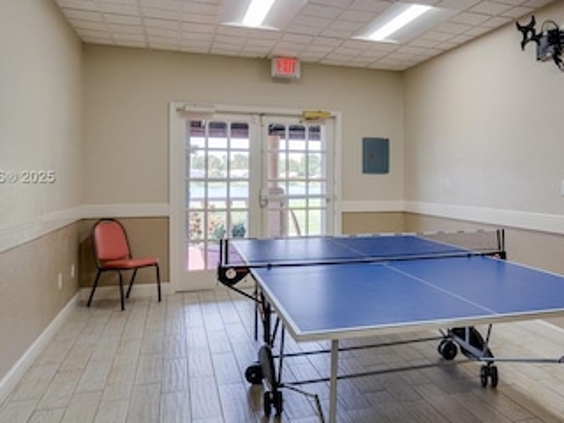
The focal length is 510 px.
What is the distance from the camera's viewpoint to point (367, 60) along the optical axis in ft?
19.2

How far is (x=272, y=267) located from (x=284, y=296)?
2.18 feet

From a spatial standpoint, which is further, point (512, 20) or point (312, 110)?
point (312, 110)

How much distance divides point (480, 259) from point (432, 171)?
112 inches

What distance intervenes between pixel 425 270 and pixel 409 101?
3966 mm

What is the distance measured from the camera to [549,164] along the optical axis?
3.68m

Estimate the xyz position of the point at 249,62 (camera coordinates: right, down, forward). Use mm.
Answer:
(-332, -1710, 5984)

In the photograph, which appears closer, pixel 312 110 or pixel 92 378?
pixel 92 378

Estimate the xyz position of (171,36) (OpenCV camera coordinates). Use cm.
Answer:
(-101, -170, 519)

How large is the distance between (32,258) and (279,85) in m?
3.22

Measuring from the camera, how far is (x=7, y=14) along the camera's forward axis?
327 cm

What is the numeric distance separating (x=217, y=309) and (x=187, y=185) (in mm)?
1526

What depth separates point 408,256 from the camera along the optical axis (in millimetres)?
3152

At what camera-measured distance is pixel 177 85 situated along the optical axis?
5892 millimetres

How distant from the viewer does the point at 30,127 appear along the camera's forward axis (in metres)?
3.82

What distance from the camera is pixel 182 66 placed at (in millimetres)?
5882

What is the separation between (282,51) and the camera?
5606mm

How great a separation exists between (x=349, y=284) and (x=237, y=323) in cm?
244

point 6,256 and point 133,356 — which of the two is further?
point 133,356

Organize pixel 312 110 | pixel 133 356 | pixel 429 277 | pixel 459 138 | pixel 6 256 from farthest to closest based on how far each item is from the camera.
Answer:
pixel 312 110
pixel 459 138
pixel 133 356
pixel 6 256
pixel 429 277

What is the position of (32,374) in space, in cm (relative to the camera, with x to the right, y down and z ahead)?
(-149, 100, 370)

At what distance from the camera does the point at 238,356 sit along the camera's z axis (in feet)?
12.6

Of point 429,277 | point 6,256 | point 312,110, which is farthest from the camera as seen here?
point 312,110
